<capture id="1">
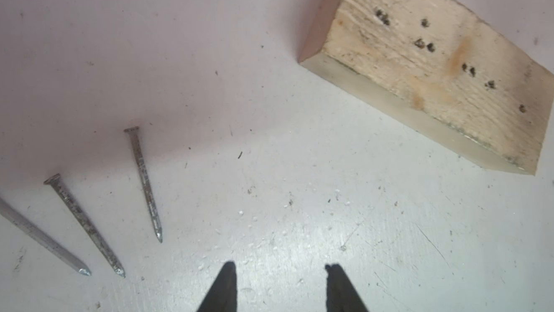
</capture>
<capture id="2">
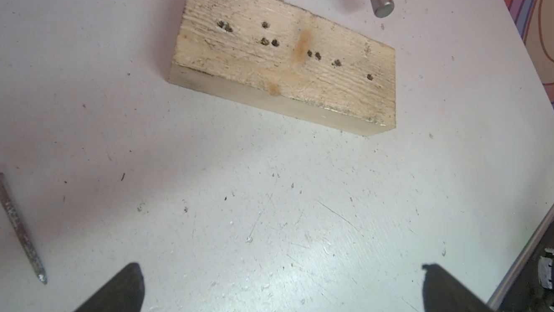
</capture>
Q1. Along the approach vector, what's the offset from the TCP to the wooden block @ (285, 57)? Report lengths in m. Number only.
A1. 0.161

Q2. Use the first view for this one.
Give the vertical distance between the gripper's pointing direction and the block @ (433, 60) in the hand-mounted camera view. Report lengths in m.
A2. 0.037 up

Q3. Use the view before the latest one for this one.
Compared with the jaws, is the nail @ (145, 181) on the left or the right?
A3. left

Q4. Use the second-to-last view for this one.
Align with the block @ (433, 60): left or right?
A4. right

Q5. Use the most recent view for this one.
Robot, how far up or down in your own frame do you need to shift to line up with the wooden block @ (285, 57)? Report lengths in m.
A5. 0.029 up

